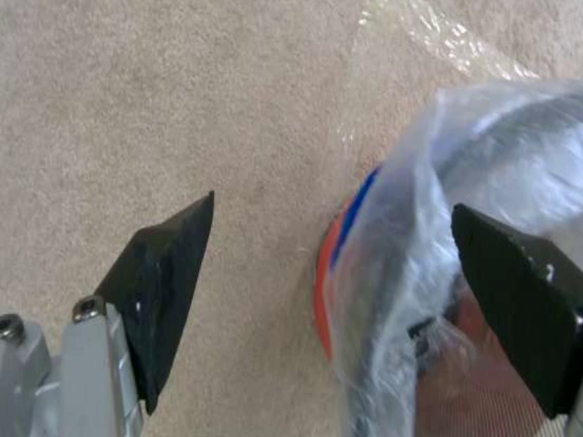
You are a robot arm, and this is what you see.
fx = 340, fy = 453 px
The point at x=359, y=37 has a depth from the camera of 0.408 m.
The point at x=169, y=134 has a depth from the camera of 0.385 m.
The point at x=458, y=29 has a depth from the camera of 0.422 m.
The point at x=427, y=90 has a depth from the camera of 0.420 m.
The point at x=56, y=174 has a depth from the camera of 0.372 m.
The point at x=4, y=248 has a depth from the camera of 0.367 m.
